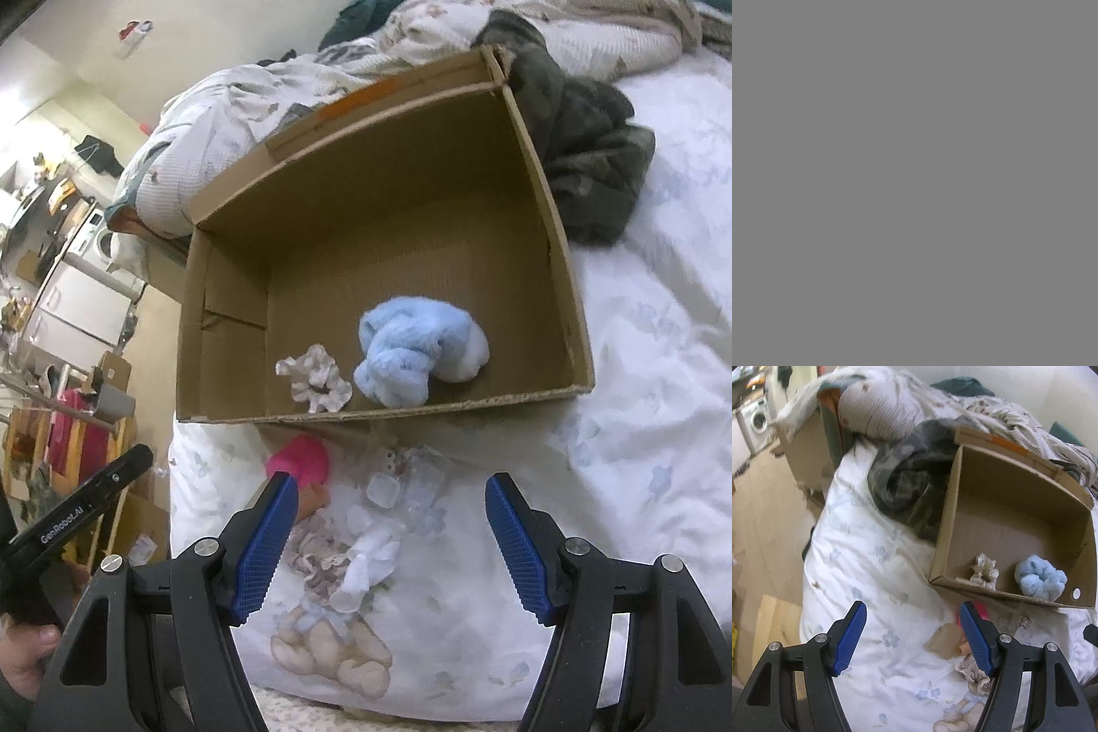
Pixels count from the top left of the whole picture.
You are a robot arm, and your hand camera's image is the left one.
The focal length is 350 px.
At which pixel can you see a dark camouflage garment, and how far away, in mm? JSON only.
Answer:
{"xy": [589, 153], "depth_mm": 183}

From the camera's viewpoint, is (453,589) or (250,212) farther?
(250,212)

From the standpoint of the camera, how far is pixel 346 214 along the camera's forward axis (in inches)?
11.34

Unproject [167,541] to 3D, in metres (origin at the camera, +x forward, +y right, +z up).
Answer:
(1.003, -0.752, -0.625)

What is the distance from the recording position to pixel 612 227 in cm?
20.3

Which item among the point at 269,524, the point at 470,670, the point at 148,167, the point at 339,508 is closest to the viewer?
the point at 269,524

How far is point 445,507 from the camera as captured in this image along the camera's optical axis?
8.10 inches

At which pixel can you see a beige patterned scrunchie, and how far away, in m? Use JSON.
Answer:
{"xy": [316, 377], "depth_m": 0.272}

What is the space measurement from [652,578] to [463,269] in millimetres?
234

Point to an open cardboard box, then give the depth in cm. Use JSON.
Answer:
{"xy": [543, 186], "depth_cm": 12.8}

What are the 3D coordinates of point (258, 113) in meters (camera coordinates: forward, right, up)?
(0.486, -0.205, 0.461)

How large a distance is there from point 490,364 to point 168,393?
1.61 meters

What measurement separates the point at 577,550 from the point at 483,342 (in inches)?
6.50

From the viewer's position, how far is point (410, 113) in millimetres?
173

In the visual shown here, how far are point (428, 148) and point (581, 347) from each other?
173mm

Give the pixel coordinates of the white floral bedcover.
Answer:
[707, 366]

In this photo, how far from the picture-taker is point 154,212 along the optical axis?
480 mm

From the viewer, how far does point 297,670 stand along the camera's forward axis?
0.20 meters

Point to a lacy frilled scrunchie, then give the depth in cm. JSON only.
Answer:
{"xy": [316, 566], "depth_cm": 21.7}

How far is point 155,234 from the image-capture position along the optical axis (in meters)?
0.53

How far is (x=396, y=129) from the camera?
0.616 ft

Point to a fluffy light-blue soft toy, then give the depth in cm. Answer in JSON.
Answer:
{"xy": [417, 353], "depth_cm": 18.0}
